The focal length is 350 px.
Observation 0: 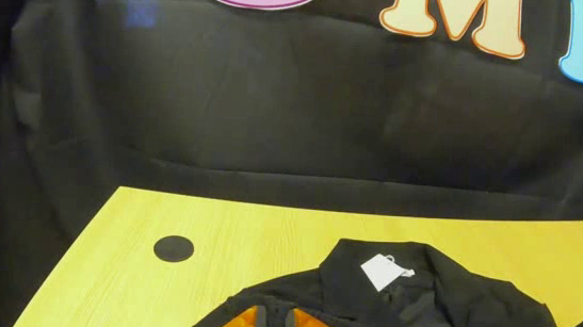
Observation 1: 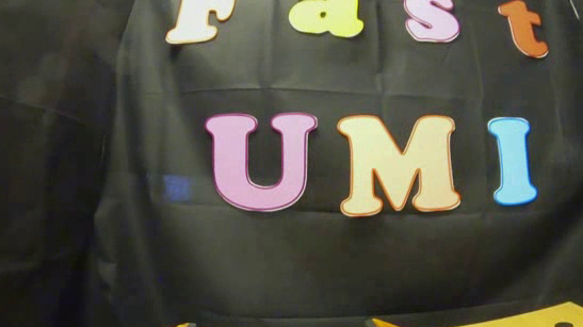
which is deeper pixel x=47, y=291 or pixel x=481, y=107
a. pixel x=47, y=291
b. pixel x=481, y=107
b
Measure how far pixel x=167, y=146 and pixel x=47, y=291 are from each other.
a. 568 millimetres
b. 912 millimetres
a
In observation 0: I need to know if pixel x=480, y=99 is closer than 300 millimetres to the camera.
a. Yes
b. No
b
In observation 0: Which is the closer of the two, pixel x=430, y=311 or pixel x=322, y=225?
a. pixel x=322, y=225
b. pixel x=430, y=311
b
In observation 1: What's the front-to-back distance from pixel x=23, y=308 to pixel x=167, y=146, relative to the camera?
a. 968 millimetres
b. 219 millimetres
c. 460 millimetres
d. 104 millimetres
c
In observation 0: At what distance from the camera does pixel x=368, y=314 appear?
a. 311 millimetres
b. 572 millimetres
a
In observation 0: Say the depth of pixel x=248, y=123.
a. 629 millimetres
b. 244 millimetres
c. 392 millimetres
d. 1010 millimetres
a
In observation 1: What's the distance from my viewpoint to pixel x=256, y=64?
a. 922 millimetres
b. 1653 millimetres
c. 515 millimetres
a
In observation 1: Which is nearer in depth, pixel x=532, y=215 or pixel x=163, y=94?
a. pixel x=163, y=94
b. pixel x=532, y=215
b
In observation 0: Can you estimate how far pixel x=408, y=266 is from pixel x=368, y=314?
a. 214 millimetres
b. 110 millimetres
b
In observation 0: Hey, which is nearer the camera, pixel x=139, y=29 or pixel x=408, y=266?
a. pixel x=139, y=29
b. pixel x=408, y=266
b
